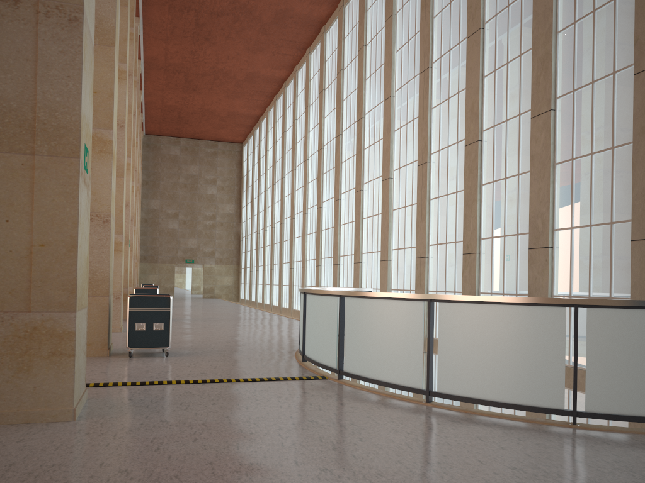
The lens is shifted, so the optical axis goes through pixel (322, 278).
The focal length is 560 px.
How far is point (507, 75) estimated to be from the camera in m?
16.1

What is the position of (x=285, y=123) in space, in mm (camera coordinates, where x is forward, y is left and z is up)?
(42613, 2817, 11823)

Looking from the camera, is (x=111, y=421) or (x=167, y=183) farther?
(x=167, y=183)

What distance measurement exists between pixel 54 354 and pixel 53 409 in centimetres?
73

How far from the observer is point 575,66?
534 inches

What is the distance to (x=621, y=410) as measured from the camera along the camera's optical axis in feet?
24.7

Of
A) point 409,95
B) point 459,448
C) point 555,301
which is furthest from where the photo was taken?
point 409,95

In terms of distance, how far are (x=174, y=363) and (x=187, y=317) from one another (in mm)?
16518

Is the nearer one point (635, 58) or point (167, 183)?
point (635, 58)

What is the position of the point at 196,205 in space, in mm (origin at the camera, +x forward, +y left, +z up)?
(60747, 13764, 7861)

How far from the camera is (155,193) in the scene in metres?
59.5

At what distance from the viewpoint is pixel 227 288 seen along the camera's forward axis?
203 feet

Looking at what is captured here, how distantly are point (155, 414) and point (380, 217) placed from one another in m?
18.2

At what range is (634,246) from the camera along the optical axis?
11636 mm

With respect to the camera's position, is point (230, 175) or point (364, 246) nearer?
point (364, 246)

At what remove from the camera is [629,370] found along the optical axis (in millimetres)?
7509

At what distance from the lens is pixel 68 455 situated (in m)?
5.98

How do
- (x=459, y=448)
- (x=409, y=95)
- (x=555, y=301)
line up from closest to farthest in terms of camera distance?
(x=459, y=448), (x=555, y=301), (x=409, y=95)

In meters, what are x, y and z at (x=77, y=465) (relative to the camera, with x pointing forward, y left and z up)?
(5.69, 2.50, -1.91)

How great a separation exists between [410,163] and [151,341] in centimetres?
1291

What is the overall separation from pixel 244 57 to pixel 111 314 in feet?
94.0

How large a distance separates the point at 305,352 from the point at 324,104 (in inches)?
924

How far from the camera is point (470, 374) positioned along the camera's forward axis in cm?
851
